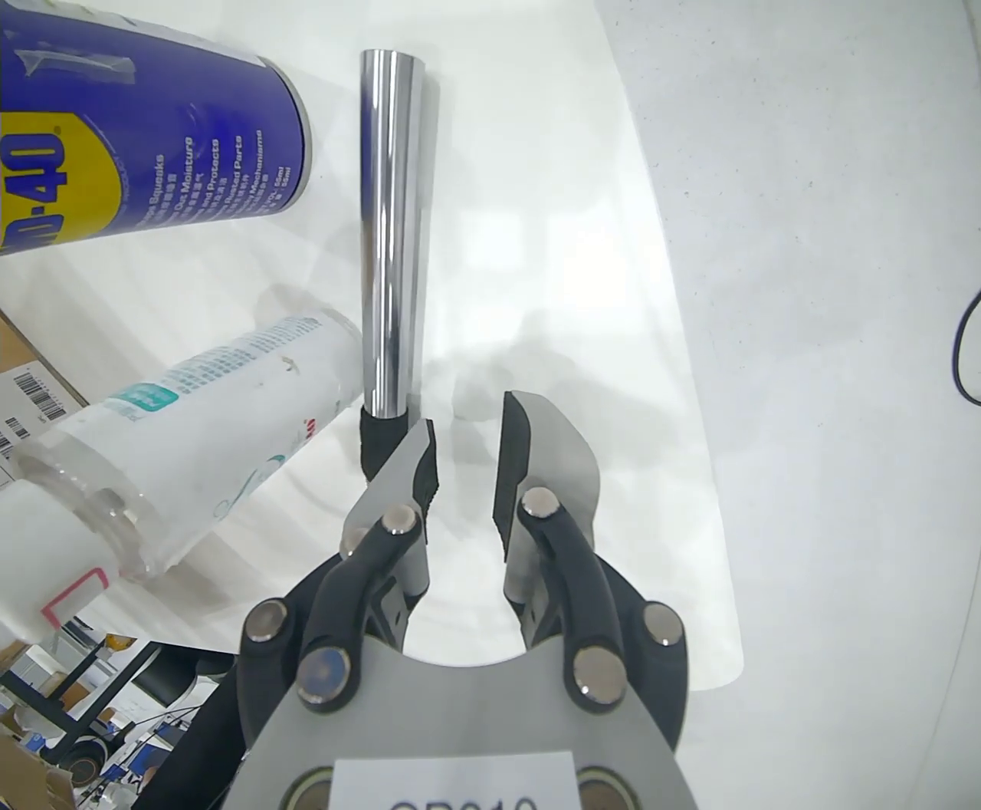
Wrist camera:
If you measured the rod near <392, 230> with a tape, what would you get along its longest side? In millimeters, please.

108 millimeters

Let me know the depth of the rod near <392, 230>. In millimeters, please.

107 millimeters

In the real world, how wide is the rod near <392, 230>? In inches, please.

0.7 inches

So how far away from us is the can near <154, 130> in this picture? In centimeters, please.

6.9 centimeters

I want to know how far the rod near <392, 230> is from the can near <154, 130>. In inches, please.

2.2 inches

